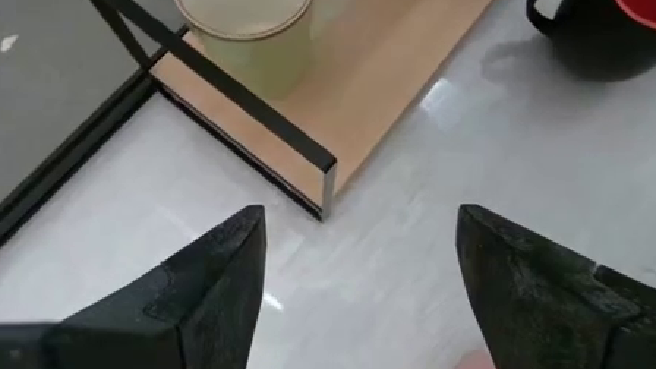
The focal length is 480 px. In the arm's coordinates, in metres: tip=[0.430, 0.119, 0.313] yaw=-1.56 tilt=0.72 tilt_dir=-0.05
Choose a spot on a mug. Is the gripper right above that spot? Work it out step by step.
Mug: at (611, 37)
Going straight down, the gripper lands at: (320, 305)
Gap right in the picture ≈ 0.242 m
Gap up in the picture ≈ 0.208 m
Picture right, in the arm's axes = (cos(yaw), sin(yaw)) = (cos(-1.56), sin(-1.56)) = (0.011, -1.000)
Picture up, in the arm's axes = (-sin(yaw), cos(yaw)) = (1.000, 0.011)
Move = gap right × picture right + gap up × picture up = 0.242 × (0.011, -1.000) + 0.208 × (1.000, 0.011) = (0.211, -0.240) m
Target = tip + move = (0.430, 0.119) + (0.211, -0.240) = (0.641, -0.121) m
Distance to move = √(0.211² + (-0.240)²) = 0.320 m
Lined up (within 0.02 m)? 0.320 ≥ 0.02, so no
